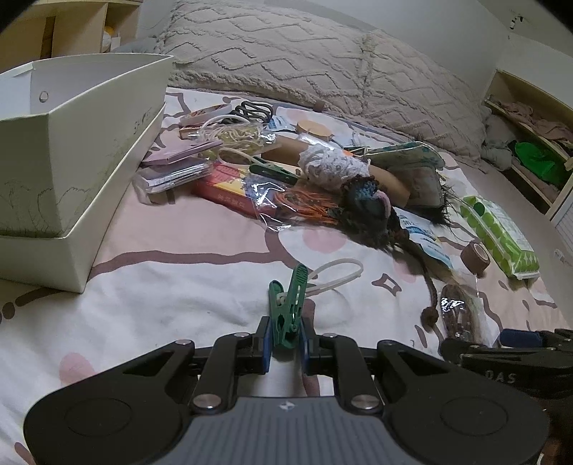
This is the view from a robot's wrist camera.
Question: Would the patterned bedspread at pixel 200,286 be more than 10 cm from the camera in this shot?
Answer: yes

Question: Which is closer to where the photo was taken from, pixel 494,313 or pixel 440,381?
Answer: pixel 440,381

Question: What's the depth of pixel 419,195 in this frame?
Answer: 32.7 cm

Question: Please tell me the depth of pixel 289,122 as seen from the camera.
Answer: 46.6 cm

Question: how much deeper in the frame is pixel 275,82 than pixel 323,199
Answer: 34.0 cm

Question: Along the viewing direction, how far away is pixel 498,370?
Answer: 11.5 cm

